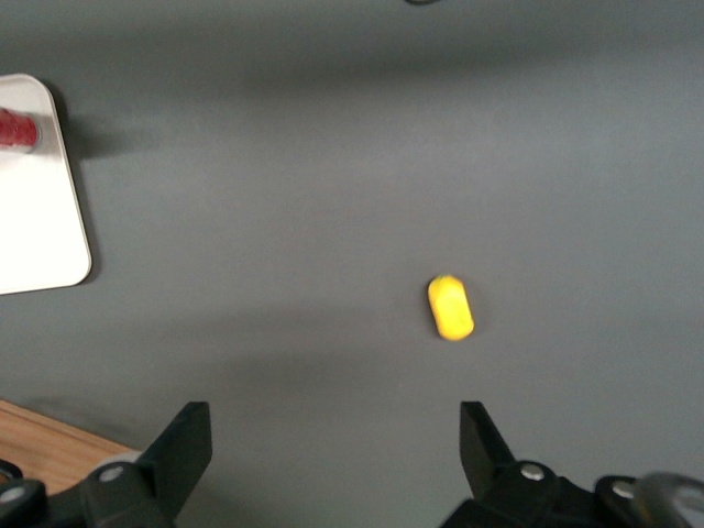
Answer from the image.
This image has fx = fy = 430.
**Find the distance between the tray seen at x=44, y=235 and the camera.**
55.8 centimeters

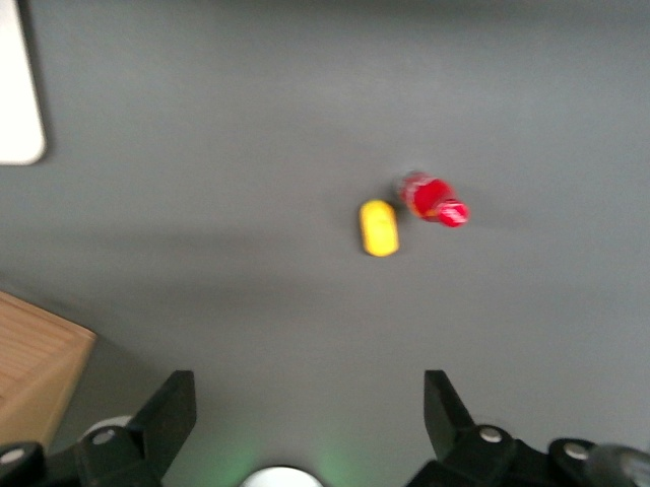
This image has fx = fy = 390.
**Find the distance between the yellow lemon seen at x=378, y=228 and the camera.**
53.0 centimeters

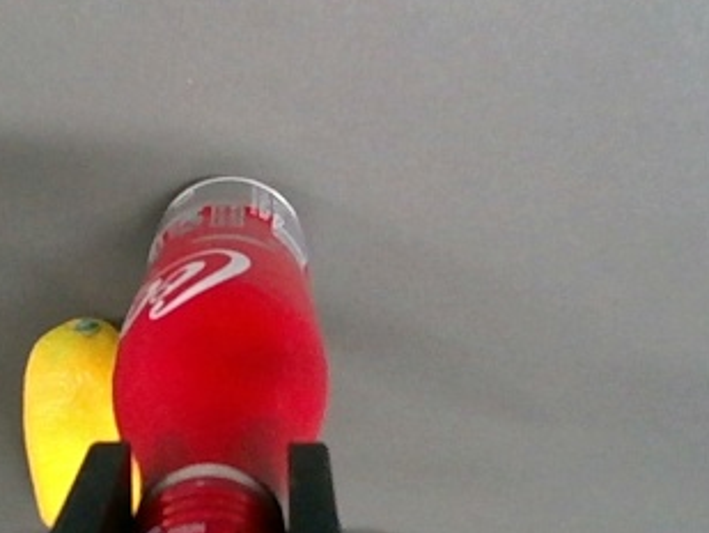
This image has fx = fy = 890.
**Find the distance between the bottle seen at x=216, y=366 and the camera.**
17.1 centimeters

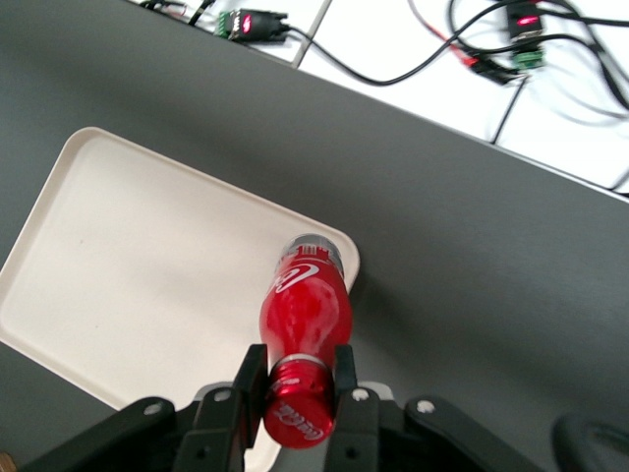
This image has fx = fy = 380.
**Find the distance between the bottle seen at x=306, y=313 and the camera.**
16.7 centimeters

